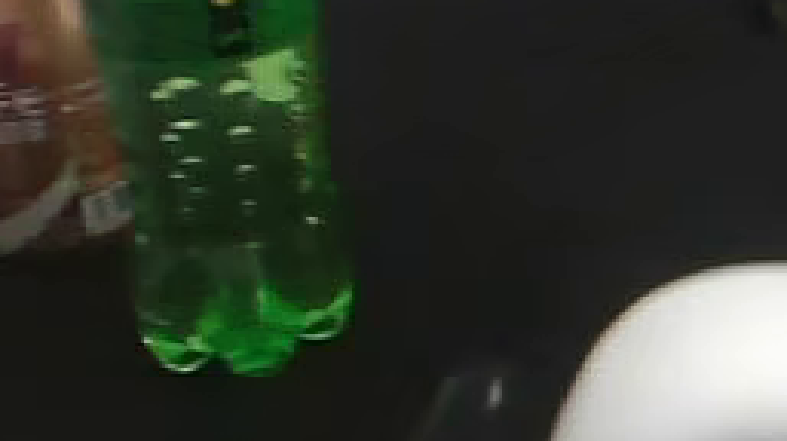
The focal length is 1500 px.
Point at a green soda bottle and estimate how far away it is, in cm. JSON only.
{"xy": [203, 22], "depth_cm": 37.7}
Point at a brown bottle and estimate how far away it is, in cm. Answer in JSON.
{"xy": [13, 41], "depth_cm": 45.6}
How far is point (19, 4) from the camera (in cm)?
45.5
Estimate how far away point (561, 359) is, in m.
0.406
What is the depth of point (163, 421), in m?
0.391
